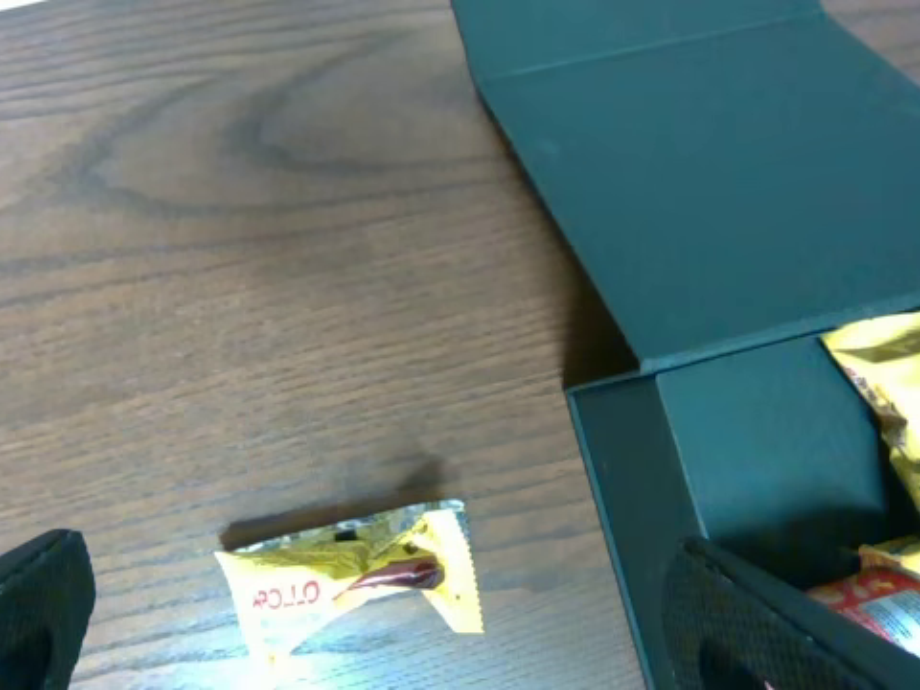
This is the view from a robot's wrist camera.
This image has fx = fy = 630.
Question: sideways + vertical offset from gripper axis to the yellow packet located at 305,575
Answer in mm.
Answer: 26 mm left and 122 mm down.

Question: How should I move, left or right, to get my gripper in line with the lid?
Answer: Right.

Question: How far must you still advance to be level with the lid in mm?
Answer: 208 mm.

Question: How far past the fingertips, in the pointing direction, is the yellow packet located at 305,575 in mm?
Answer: 114 mm.

